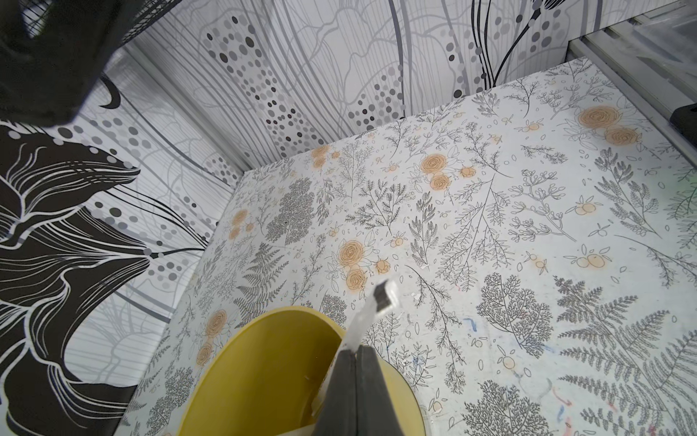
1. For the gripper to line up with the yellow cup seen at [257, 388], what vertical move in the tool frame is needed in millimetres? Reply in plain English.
Offset is 84 millimetres down.
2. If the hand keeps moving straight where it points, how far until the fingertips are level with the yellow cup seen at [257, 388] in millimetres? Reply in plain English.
39 millimetres.
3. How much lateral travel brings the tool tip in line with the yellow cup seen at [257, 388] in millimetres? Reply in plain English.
Should be 65 millimetres to the left.
